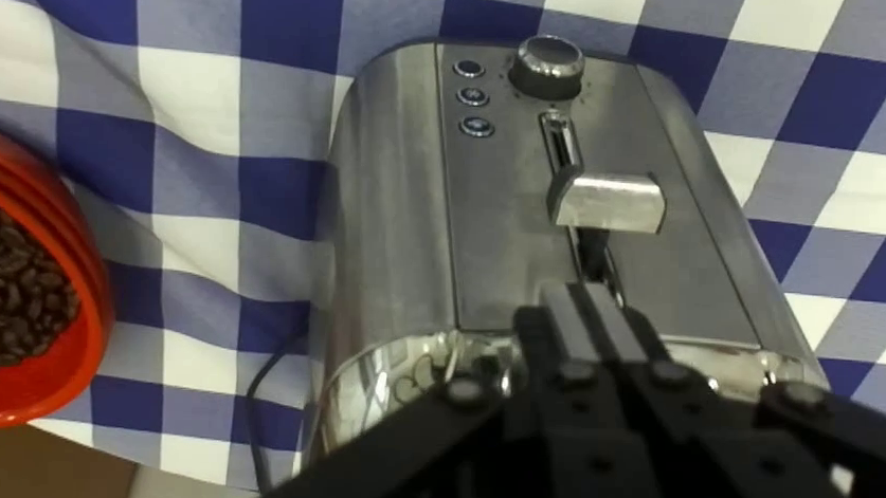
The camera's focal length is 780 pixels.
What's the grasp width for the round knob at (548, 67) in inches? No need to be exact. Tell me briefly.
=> Somewhere near 1 in.
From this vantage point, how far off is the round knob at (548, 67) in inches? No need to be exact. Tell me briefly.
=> 11 in or so.
